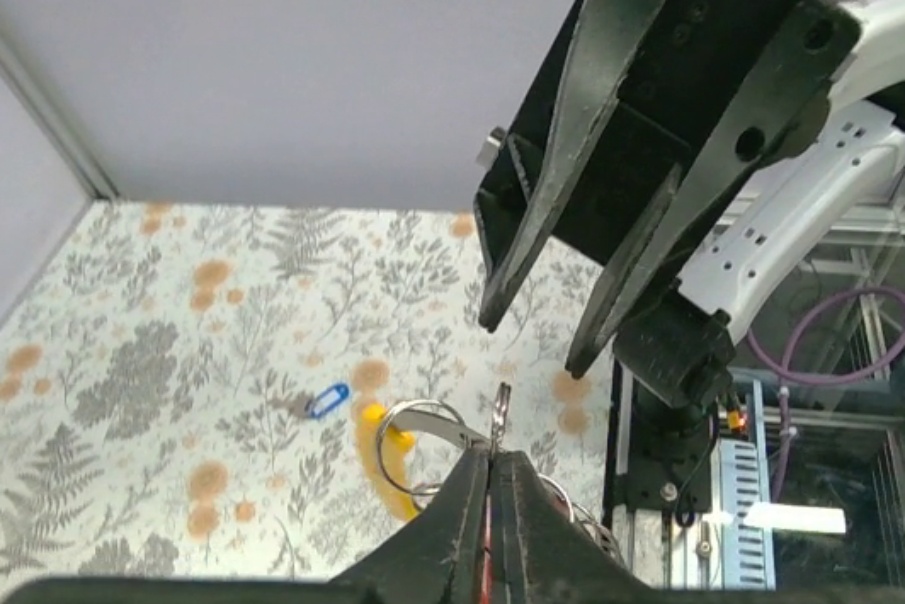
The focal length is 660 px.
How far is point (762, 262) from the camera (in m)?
0.484
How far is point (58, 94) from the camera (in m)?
0.805
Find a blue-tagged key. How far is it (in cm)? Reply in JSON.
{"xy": [330, 397], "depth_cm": 66.0}
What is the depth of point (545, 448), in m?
0.607
